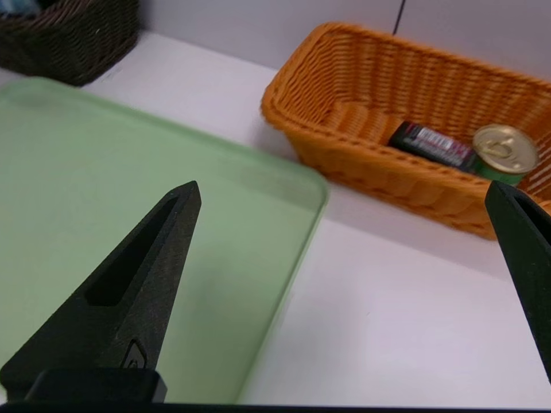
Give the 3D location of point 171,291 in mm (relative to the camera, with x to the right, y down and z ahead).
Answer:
(-26, 21, 97)

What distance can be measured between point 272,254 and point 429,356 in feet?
0.494

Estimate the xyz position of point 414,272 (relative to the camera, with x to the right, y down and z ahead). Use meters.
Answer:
(0.124, 0.059, 0.321)

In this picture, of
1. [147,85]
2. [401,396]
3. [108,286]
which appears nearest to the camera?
[108,286]

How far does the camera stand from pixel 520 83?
370 millimetres

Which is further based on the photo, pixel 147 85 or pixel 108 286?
pixel 147 85

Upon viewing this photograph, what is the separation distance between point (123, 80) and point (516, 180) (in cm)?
46.1

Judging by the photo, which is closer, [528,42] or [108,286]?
[108,286]

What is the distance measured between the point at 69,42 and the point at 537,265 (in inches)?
17.97

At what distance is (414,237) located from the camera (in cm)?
34.4

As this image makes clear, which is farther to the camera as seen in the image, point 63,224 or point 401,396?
point 63,224

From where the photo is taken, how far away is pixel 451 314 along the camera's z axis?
298 mm

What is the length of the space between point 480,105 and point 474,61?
0.158ft

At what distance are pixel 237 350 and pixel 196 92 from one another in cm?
31.7

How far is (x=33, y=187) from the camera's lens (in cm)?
36.3

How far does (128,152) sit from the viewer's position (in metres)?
0.395

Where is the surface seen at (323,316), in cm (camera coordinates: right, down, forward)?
(3.9, 8.8, 29.5)

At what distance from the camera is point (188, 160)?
39.1 centimetres

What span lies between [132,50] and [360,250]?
16.04 inches

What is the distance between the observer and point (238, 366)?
0.270m

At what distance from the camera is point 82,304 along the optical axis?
7.5 cm

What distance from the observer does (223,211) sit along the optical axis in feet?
1.157

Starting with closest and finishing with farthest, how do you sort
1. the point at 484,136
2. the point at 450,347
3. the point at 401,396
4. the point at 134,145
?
1. the point at 401,396
2. the point at 450,347
3. the point at 484,136
4. the point at 134,145
